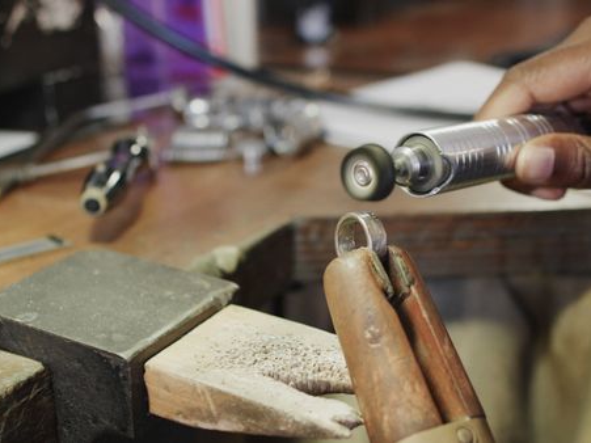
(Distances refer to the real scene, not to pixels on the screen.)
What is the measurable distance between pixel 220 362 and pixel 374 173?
11 cm

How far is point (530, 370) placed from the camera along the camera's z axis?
67 centimetres

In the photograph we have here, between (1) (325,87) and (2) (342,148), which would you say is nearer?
(2) (342,148)

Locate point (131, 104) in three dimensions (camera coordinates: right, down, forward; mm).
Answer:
(-181, -130, 900)

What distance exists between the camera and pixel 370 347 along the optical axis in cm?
33

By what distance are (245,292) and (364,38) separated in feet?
3.25

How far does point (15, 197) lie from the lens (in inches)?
25.4

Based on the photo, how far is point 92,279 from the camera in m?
0.45

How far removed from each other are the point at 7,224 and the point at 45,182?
97 millimetres

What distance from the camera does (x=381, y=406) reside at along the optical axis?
0.32 meters

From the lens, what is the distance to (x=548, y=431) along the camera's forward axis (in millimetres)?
659

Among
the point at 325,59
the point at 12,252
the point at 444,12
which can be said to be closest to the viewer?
the point at 12,252

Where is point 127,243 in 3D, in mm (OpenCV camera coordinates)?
(-114, 15, 552)

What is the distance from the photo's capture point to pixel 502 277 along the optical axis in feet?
2.10

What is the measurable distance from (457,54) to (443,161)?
2.93 ft

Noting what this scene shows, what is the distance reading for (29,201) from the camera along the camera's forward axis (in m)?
0.64

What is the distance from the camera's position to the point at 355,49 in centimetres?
132

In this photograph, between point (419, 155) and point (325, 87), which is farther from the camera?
point (325, 87)

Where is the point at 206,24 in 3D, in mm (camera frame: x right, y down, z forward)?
(-116, -258, 1057)

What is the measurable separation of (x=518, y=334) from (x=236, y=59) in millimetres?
572

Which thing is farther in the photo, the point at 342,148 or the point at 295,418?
the point at 342,148

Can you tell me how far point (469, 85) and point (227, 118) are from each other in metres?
0.31

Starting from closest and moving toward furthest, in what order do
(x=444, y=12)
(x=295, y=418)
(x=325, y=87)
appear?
(x=295, y=418) → (x=325, y=87) → (x=444, y=12)
